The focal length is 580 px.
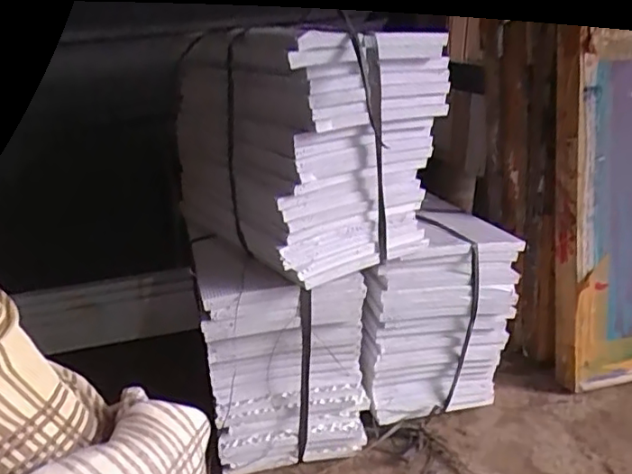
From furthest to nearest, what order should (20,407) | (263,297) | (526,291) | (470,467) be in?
(526,291), (470,467), (263,297), (20,407)

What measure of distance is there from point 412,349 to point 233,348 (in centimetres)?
21.2

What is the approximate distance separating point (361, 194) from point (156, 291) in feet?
1.480

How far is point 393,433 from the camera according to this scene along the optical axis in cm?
68.2

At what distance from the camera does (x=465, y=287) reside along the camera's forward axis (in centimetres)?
63.7

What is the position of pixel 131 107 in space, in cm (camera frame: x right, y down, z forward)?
(-24.5, -17.1, 76.9)

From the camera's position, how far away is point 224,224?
2.145ft

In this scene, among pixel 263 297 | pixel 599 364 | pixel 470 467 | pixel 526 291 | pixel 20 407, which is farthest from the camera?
pixel 526 291

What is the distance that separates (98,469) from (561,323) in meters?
0.664

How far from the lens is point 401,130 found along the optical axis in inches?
22.41

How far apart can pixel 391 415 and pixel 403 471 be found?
71 mm

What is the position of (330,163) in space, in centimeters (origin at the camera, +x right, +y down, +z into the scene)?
(1.3, -6.8, 54.0)

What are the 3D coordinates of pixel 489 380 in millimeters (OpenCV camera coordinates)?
(210, 174, 704)

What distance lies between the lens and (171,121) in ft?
2.419

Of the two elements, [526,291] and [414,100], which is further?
[526,291]

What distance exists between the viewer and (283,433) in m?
0.624

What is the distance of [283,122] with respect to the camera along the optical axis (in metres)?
0.535

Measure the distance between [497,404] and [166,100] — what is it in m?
0.563

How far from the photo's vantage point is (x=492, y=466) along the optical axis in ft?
2.079

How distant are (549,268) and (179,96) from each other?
53.2 centimetres

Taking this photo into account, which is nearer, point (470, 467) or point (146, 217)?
point (470, 467)

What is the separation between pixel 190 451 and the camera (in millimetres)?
210
